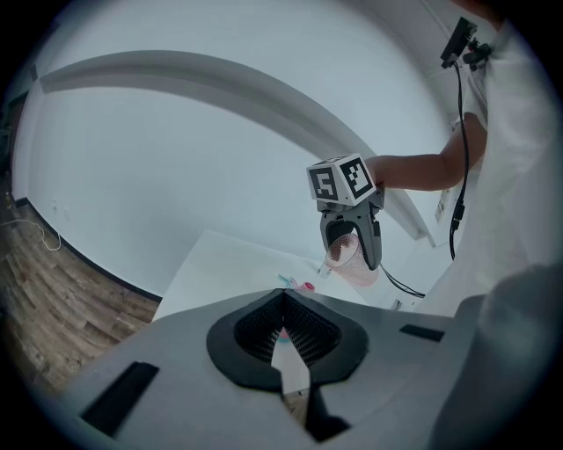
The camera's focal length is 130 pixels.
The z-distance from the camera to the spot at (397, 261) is 122.3 centimetres.
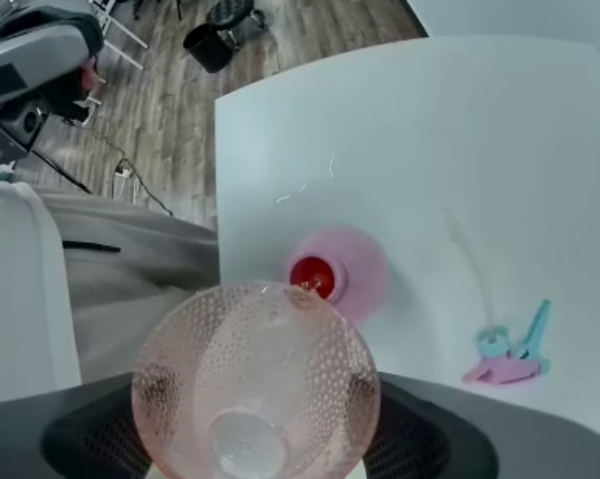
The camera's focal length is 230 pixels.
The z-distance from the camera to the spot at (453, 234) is 23.3 centimetres.
